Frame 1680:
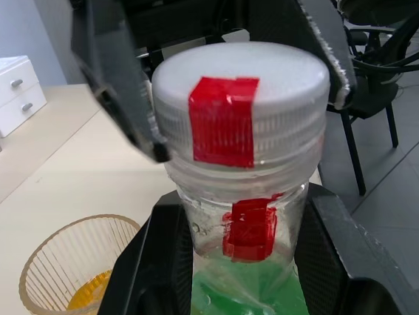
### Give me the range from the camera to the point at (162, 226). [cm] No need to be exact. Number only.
7

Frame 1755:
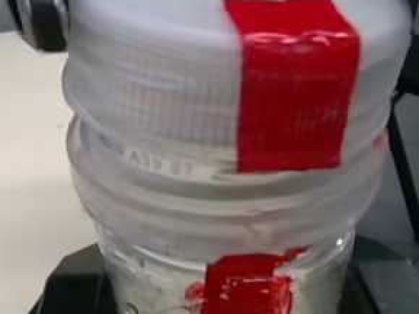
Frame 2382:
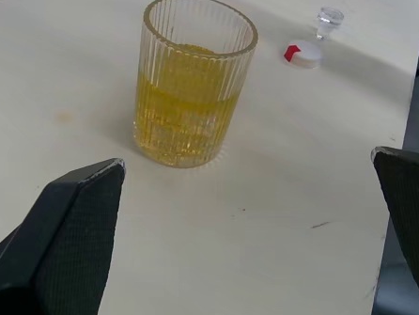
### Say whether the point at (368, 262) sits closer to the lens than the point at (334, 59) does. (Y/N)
Y

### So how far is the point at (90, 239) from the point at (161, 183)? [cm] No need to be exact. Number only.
17

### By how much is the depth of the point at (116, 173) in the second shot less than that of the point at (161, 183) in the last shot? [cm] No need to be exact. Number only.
19

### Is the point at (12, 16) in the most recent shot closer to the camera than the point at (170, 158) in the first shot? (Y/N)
N

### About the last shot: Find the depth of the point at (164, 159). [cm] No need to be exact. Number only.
25

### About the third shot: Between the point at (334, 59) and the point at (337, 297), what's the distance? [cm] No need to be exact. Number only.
27

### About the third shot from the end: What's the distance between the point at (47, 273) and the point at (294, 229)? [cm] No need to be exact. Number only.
17

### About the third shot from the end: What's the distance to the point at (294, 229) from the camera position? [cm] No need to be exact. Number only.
7

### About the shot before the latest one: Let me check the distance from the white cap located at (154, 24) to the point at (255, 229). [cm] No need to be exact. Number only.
2

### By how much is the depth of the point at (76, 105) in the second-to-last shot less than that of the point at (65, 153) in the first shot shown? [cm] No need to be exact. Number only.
40

